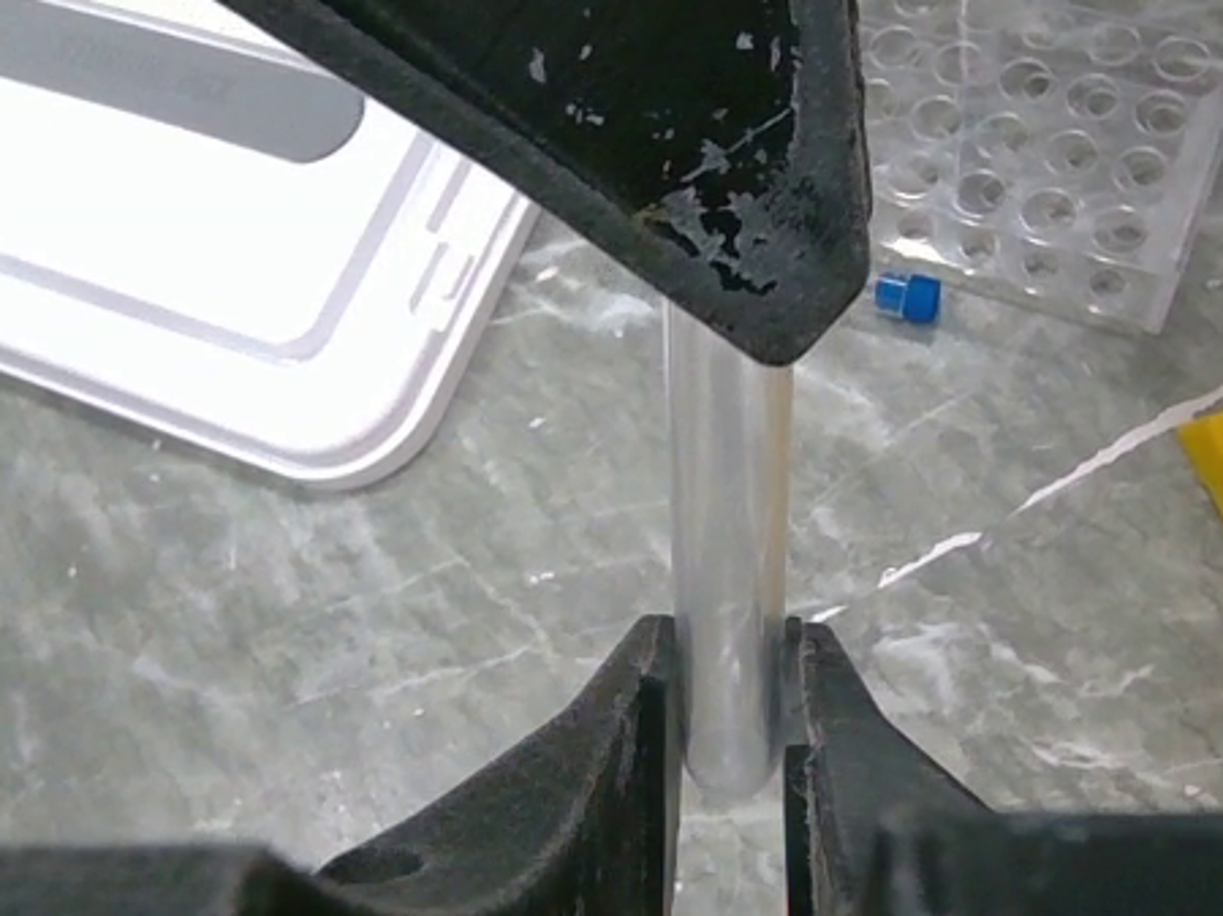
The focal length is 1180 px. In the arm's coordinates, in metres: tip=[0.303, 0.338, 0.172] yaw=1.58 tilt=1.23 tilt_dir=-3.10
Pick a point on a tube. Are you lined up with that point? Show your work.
Tube: pixel (727, 392)
Spot straight below the gripper: (739, 650)
Error right in the picture ≈ 0.005 m
Error up in the picture ≈ 0.016 m
Picture right, in the arm's axes = (cos(yaw), sin(yaw)) = (cos(1.58), sin(1.58)) = (-0.009, 1.000)
Picture up, in the arm's axes = (-sin(yaw), cos(yaw)) = (-1.000, -0.009)
Move = error right × picture right + error up × picture up = 0.005 × (-0.009, 1.000) + 0.016 × (-1.000, -0.009) = (-0.016, 0.005) m
New position = tip + move = (0.303, 0.338) + (-0.016, 0.005) = (0.287, 0.343) m
Distance to move = √((-0.016)² + 0.005²) = 0.017 m
Lined up (within 0.02 m)? 0.017 < 0.02, so yes
